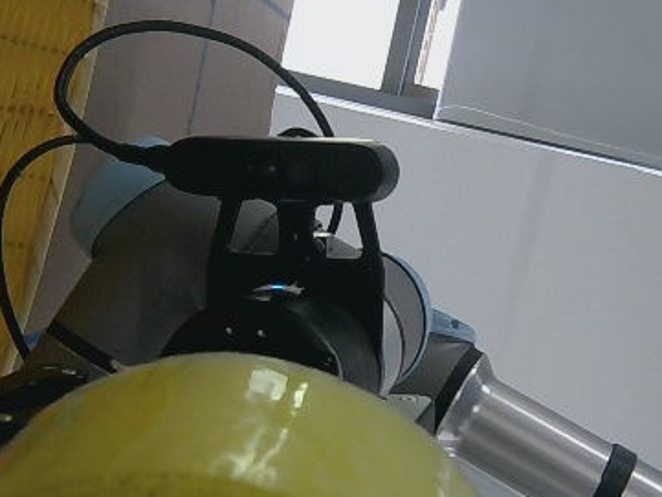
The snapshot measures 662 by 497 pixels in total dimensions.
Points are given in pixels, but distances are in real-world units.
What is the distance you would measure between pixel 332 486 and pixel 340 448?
10mm

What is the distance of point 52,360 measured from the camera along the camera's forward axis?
0.386 m

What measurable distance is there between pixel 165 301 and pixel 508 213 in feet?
7.092

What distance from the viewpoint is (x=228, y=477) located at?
11.1 centimetres

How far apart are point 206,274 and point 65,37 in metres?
0.277

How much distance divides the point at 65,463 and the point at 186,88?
923 mm

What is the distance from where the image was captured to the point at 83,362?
385mm

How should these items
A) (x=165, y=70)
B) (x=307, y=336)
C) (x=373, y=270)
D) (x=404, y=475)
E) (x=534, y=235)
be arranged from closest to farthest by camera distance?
1. (x=404, y=475)
2. (x=307, y=336)
3. (x=373, y=270)
4. (x=165, y=70)
5. (x=534, y=235)

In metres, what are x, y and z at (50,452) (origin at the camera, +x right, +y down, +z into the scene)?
(-0.038, 0.028, 0.120)

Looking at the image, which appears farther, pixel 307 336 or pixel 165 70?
pixel 165 70

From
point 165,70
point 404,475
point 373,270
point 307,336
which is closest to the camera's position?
point 404,475

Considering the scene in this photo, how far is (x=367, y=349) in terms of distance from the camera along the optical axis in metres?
0.352

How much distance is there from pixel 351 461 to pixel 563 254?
2422mm

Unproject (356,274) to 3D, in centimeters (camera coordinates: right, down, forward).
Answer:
(1.1, 1.1, 35.5)

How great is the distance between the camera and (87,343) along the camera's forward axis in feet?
1.270

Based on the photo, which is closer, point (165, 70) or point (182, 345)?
point (182, 345)

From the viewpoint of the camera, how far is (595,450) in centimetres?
75.7

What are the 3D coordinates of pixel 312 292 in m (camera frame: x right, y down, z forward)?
(-0.007, 0.018, 0.351)

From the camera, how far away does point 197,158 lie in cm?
34.1

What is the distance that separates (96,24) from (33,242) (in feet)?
0.502

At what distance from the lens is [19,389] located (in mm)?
326

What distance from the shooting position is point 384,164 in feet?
1.052

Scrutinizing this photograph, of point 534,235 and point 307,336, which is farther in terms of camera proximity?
point 534,235
